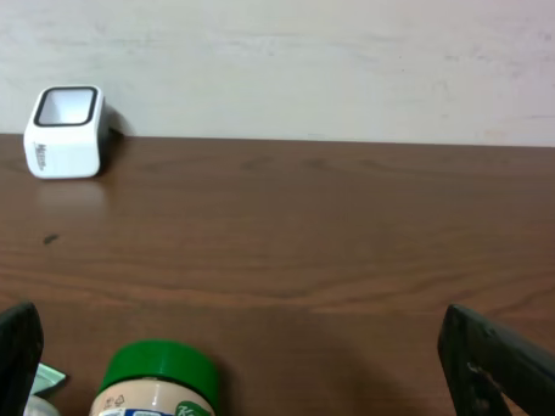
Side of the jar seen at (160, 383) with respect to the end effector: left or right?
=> Left, no doubt.
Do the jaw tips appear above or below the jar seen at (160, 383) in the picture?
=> In the picture, the jaw tips are above the jar seen at (160, 383).
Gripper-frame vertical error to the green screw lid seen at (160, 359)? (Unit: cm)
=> You'd move 9.2cm down.
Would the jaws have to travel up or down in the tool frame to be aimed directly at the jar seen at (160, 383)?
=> The gripper should go down.
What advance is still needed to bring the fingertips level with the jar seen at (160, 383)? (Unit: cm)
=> Roughly 6.6cm.
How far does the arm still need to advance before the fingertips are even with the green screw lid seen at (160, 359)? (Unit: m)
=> That'd be 0.079m.
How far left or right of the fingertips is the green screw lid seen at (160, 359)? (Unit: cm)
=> From here, 4.0cm to the left.
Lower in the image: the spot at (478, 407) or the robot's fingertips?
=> The spot at (478, 407) is lower in the image.
